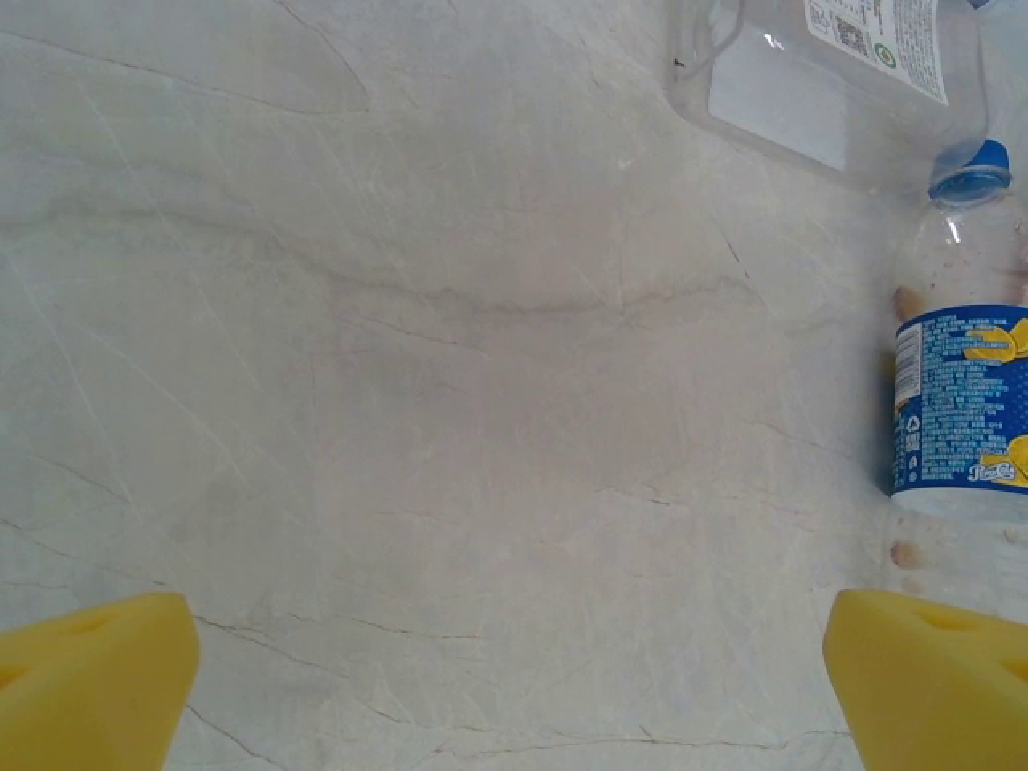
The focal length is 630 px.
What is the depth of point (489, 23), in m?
0.240
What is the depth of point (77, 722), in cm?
6.8
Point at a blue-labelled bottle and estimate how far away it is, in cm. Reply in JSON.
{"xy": [964, 400], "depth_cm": 25.0}
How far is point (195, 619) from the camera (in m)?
0.164
